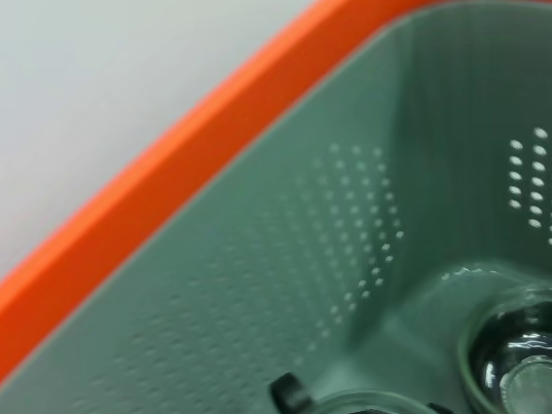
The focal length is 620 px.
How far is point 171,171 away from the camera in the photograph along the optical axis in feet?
0.676

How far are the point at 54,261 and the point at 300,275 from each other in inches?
4.84

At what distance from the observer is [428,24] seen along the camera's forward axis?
0.816ft

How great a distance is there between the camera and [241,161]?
0.226 meters

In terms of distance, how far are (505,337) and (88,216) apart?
0.214 m

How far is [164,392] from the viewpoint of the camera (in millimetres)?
254

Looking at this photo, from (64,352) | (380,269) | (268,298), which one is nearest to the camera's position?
(64,352)

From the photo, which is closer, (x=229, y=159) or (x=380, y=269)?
(x=229, y=159)

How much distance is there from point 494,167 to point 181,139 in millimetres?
162

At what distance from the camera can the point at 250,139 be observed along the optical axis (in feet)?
0.733

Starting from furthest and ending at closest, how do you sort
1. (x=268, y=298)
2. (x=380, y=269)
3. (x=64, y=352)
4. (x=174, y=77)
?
(x=380, y=269), (x=268, y=298), (x=174, y=77), (x=64, y=352)

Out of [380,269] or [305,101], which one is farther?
[380,269]

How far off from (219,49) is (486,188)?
0.148m

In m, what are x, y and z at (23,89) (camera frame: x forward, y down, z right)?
(0.199, -0.037, -0.080)

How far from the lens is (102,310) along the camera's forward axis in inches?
8.30

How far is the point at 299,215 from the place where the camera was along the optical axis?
10.31 inches

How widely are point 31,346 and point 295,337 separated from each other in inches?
5.48

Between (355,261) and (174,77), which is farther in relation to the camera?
(355,261)

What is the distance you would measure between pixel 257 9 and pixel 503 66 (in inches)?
3.92

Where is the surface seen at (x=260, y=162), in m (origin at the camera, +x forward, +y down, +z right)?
(0.232, -0.016, -0.006)

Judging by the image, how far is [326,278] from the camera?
29.8 centimetres

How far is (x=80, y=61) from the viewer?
20.9 centimetres

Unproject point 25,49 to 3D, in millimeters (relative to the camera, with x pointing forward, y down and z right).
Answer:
(195, -49, -78)
